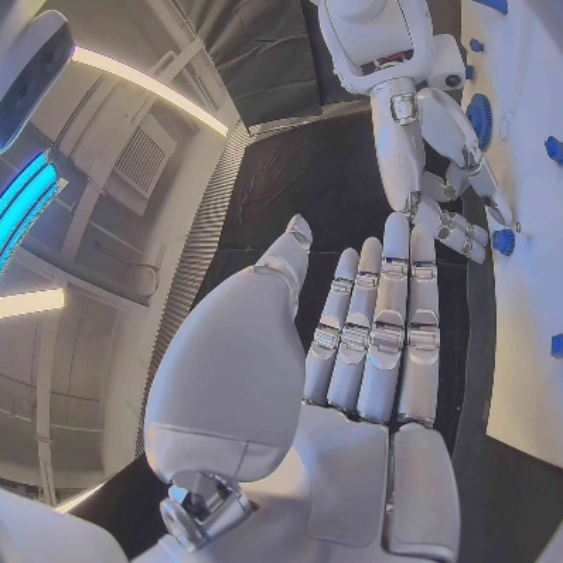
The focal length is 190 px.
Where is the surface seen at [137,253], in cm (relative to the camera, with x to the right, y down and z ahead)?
(-137.5, -22.4, 155.2)

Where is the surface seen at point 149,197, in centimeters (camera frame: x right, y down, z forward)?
(-130.6, -67.6, 159.1)

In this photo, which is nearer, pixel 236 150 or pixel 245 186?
pixel 245 186

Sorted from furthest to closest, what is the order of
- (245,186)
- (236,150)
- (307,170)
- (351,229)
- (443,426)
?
(236,150) > (245,186) > (307,170) > (351,229) > (443,426)

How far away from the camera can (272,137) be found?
129.0 centimetres

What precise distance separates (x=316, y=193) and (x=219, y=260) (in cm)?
65.9

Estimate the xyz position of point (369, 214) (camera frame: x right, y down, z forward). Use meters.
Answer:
(0.345, -0.214, 0.692)

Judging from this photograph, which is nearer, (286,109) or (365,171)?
(365,171)

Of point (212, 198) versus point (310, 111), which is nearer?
point (310, 111)

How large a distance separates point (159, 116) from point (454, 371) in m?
2.482

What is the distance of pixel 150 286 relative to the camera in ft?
4.983

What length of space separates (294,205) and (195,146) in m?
1.614

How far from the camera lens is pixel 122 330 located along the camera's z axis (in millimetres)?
1415

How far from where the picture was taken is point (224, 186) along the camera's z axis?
4.789 feet

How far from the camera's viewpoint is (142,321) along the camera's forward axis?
1.487m

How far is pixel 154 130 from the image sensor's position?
4.663 ft

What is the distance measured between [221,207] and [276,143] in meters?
0.547

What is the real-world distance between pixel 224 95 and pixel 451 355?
295.7 cm

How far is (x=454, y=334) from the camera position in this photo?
441 millimetres

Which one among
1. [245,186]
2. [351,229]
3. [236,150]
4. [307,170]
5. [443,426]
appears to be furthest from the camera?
[236,150]

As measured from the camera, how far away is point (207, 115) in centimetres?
144.2

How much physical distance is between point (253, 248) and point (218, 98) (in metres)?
2.143

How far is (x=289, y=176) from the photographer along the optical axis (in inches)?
40.55
